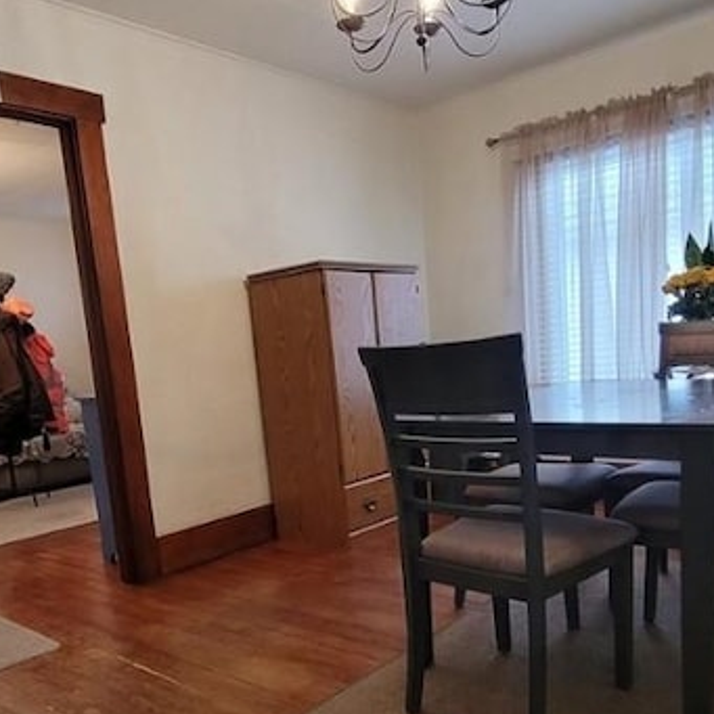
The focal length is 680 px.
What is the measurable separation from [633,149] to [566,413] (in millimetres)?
2708

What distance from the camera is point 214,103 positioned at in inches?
146

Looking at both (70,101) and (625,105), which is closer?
(70,101)

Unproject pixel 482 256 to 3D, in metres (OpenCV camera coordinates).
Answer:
(0.83, -0.63, 4.72)

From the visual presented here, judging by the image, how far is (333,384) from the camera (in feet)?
11.3

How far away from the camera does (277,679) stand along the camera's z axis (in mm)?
1969

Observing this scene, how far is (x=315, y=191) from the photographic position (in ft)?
13.9

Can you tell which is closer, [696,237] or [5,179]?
[696,237]

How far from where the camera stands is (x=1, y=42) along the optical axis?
9.47 feet

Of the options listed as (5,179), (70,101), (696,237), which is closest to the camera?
(70,101)

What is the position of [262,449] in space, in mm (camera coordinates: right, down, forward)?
(-524, 529, 3720)

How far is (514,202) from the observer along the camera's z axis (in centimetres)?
443

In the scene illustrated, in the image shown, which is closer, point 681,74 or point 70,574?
point 70,574

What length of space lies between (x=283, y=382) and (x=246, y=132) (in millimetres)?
1346

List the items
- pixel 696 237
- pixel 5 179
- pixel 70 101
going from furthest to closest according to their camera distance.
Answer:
pixel 5 179
pixel 696 237
pixel 70 101

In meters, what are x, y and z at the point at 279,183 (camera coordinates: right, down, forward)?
(-0.44, -0.94, 4.01)

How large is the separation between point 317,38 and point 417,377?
106 inches

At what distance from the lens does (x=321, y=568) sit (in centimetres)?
305

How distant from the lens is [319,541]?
3494mm

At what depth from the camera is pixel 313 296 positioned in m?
3.49

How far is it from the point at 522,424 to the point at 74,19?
9.10ft

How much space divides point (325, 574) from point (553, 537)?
1.57m

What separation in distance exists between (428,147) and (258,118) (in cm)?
146
